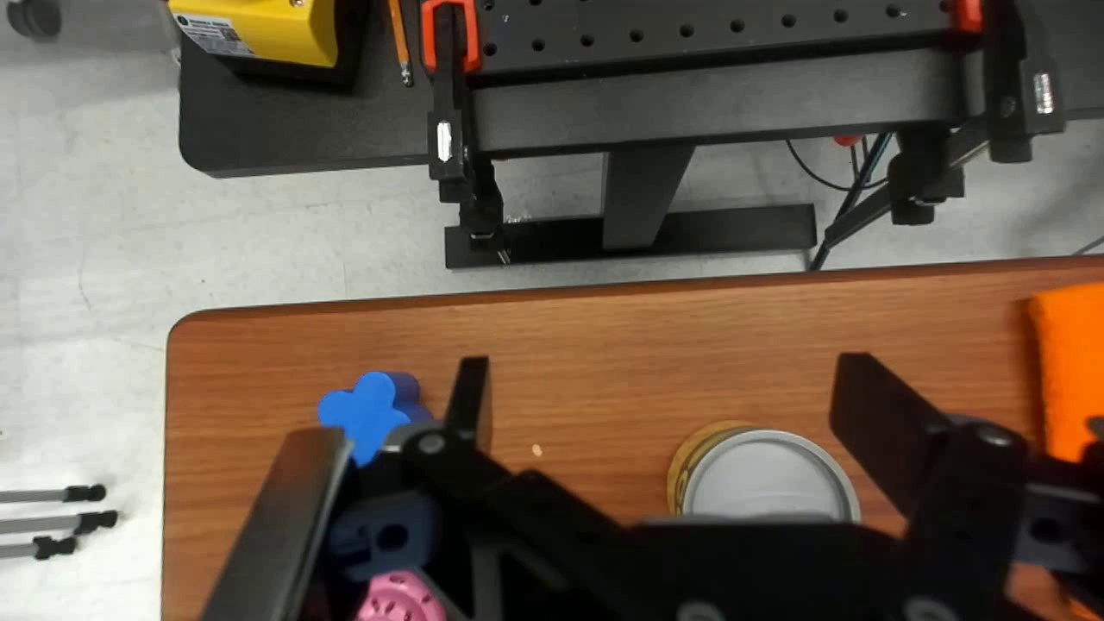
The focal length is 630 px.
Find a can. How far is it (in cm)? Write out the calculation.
Pixel: (762, 474)
Edges: (669, 469), (846, 474)
Size in pixels = √((846 − 669)² + (474 − 469)²) = 177 px
Actual size ≈ 8.0 cm
Distance = focal length × actual size / size in pixels = 630 × 8.0 / 177 = 28.5 cm
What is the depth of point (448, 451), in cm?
11.2
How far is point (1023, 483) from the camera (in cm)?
10.5
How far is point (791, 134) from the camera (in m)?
0.338
